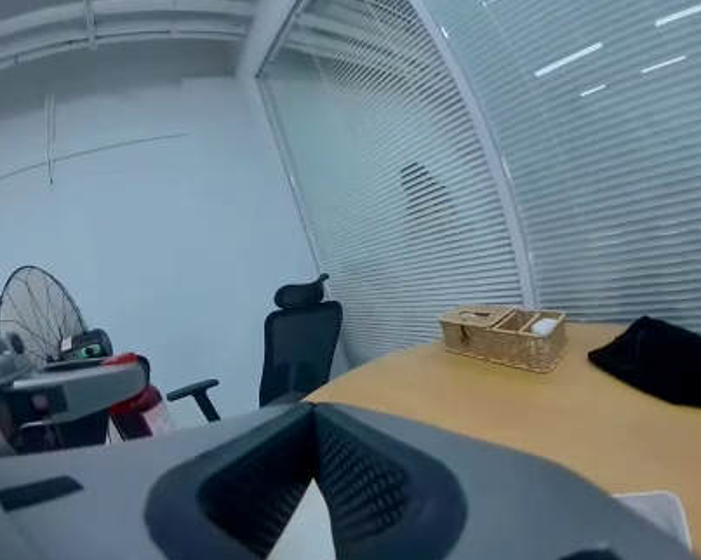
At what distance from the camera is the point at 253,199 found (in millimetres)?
1449

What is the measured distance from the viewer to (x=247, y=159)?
1455 mm

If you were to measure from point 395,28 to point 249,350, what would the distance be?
1.594 metres

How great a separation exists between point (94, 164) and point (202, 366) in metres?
1.285

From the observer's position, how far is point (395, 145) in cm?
87.1

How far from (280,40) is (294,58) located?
0.590 ft

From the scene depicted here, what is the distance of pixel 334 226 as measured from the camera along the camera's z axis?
4.228ft

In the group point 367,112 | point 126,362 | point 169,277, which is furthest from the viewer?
point 169,277

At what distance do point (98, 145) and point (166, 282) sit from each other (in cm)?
92.0

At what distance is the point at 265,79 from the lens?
1.342 metres

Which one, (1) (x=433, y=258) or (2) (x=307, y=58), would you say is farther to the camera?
(2) (x=307, y=58)

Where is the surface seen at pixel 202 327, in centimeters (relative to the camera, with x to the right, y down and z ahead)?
(-77.4, 26.2, 125.1)

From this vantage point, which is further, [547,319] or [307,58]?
[307,58]

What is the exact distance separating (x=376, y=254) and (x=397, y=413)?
0.713 meters

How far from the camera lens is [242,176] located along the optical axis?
4.690 feet

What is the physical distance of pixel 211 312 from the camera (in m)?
1.279

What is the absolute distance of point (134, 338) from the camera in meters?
1.063

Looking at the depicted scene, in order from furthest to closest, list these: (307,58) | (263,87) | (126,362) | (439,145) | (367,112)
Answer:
(263,87)
(307,58)
(367,112)
(439,145)
(126,362)

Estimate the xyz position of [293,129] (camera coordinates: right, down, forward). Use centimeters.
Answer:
(-30.6, -83.7, 130.3)

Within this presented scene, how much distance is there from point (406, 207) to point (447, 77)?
45.1 centimetres

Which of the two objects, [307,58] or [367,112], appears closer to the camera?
[367,112]

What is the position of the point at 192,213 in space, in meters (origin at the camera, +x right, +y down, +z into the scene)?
(-0.869, -0.367, 1.264)

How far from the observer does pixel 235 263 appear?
1.364 meters
